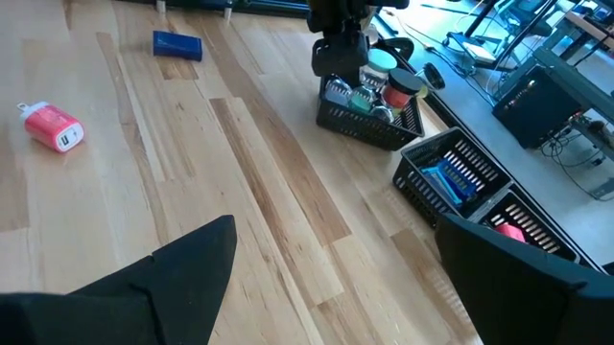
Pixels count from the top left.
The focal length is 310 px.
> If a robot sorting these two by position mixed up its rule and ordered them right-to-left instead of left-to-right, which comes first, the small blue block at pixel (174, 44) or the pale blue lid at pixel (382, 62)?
The pale blue lid.
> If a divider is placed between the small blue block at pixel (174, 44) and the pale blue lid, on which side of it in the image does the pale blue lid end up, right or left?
Right.
